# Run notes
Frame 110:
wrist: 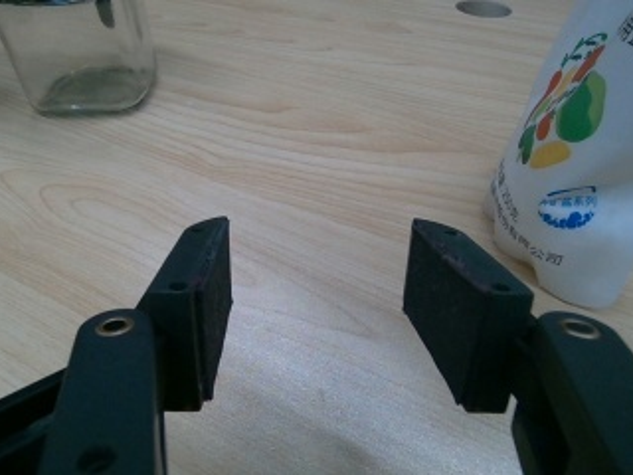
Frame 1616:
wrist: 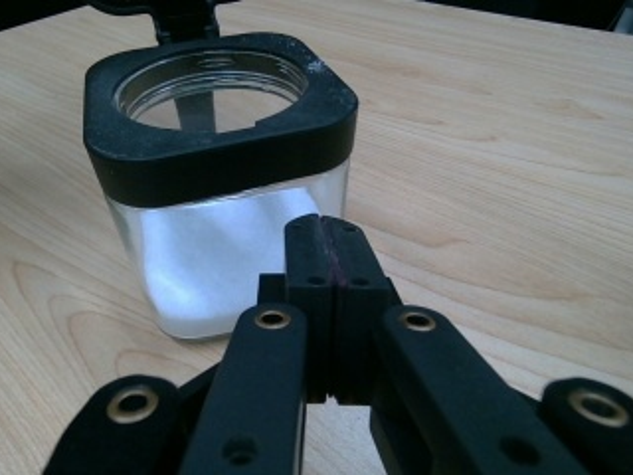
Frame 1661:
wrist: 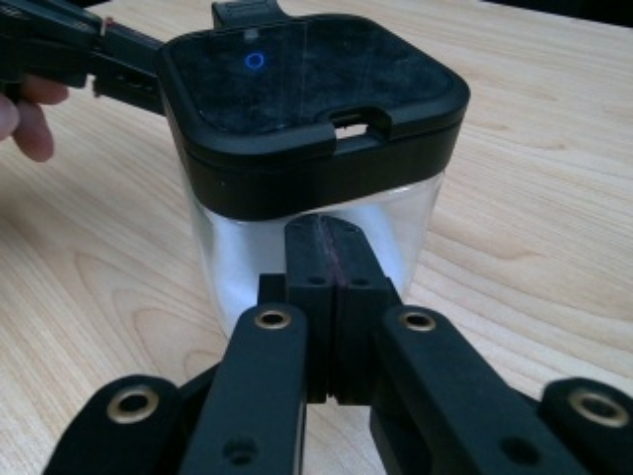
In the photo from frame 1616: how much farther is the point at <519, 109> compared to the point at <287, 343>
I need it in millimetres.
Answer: about 225 millimetres
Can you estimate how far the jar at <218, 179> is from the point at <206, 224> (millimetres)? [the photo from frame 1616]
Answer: about 22 millimetres
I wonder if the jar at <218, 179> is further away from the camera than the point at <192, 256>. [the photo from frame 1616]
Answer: no
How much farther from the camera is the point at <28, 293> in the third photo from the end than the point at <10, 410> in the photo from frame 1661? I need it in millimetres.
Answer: 29 millimetres
